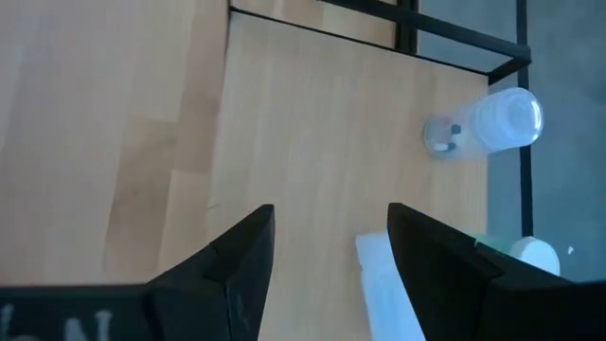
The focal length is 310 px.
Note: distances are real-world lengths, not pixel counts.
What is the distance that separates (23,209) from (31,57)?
0.462ft

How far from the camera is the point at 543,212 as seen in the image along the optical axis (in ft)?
5.066

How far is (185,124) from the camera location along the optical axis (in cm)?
31.3

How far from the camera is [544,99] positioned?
1627 mm

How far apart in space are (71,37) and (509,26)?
1.971 meters

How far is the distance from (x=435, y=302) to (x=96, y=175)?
311 mm

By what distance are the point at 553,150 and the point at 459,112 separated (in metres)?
1.868

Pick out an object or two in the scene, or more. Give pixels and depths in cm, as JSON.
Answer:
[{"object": "white bottle", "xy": [494, 123], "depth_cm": 16.6}]

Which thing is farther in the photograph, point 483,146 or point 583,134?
point 583,134

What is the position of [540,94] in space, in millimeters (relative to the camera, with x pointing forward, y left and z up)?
(1620, -1272, 400)

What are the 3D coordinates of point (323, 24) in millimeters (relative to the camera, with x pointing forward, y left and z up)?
(368, -26, 174)

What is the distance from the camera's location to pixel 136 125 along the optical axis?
301 millimetres

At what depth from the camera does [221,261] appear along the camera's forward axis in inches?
2.62

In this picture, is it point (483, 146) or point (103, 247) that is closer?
point (483, 146)

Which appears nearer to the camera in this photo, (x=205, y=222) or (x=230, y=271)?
(x=230, y=271)

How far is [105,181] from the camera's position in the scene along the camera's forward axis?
0.947ft

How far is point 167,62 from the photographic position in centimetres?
31.5

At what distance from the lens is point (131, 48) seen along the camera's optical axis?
307mm
